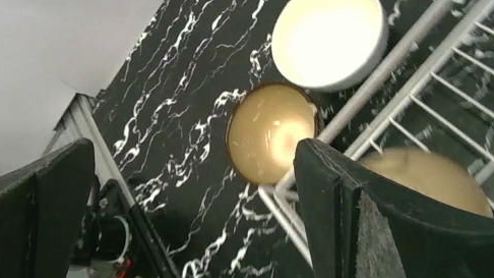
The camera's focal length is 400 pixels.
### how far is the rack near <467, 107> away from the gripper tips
Approximately 0.310 metres.

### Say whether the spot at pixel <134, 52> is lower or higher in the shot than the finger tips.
Higher.

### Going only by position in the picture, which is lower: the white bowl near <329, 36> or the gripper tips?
The gripper tips.

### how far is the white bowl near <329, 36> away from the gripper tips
Approximately 0.287 metres.

